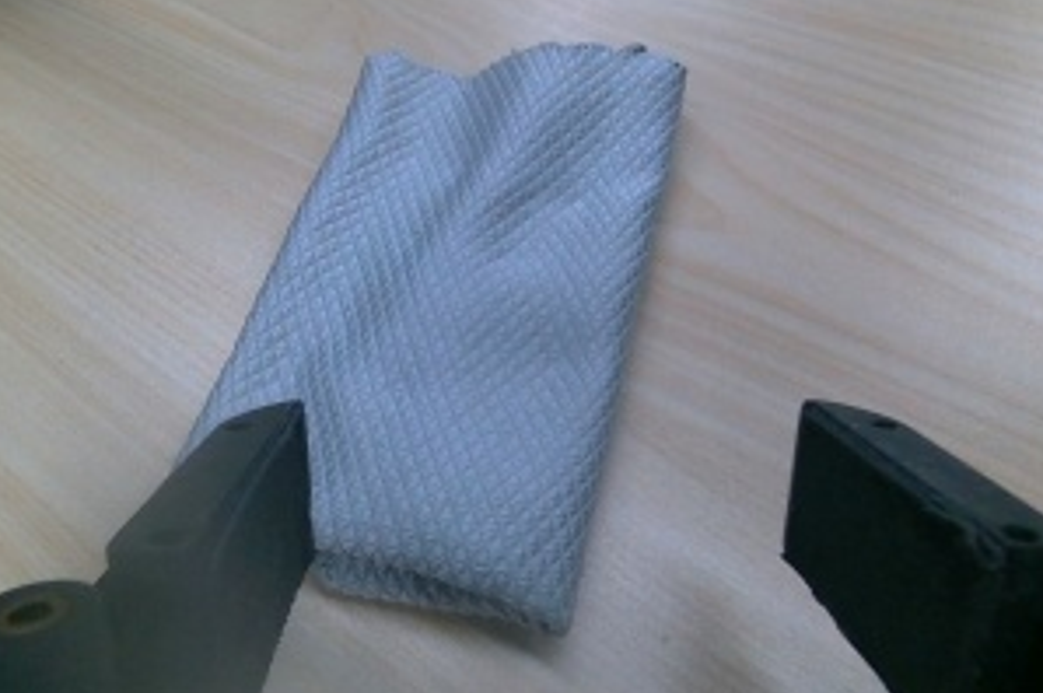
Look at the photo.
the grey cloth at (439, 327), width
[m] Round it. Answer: Approx. 0.07 meters
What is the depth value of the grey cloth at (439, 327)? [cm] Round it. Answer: Approx. 14 centimeters
